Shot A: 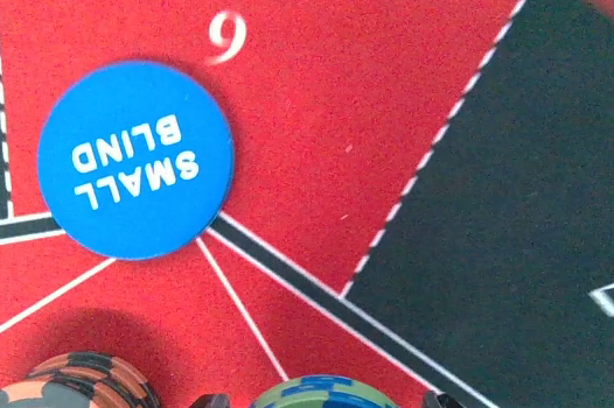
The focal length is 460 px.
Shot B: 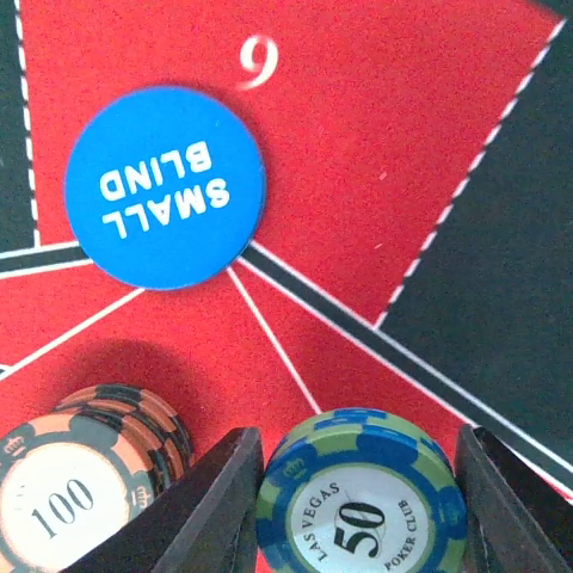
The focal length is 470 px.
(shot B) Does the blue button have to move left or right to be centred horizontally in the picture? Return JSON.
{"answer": "right"}
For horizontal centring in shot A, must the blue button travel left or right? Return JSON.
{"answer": "right"}
